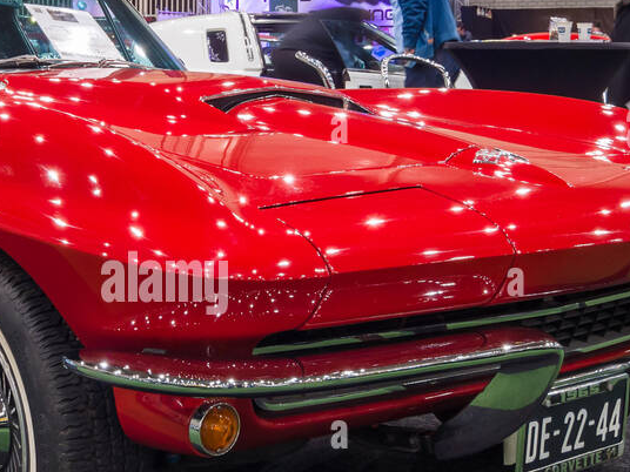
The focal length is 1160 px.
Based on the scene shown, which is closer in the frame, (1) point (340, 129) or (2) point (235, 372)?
(2) point (235, 372)

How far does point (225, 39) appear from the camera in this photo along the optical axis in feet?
29.7

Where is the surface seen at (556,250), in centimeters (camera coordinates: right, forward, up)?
(40, 202, -3)

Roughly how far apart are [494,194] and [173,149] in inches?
22.2

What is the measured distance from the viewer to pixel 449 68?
23.7 feet

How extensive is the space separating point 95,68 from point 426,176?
3.80ft

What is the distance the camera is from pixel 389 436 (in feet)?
6.78

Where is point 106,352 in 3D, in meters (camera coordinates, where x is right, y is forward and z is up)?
(-0.33, 1.79, -0.18)

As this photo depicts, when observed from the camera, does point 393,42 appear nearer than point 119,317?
No

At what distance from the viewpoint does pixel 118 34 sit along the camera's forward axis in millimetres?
3299

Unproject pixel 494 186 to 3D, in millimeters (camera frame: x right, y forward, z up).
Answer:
(313, 2138, 85)

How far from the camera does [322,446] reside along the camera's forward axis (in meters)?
2.83

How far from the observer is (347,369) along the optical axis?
1.82 metres

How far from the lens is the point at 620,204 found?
7.29ft

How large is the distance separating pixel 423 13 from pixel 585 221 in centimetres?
476

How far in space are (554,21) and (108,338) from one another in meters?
9.75

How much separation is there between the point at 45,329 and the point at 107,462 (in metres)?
0.24

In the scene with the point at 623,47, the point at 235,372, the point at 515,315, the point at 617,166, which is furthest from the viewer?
the point at 623,47

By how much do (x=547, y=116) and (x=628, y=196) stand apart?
2.30 feet

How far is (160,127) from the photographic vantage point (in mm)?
2177

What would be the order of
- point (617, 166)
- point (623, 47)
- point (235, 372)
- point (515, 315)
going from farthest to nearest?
point (623, 47) → point (617, 166) → point (515, 315) → point (235, 372)

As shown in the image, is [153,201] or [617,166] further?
[617,166]

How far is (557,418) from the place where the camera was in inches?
84.2
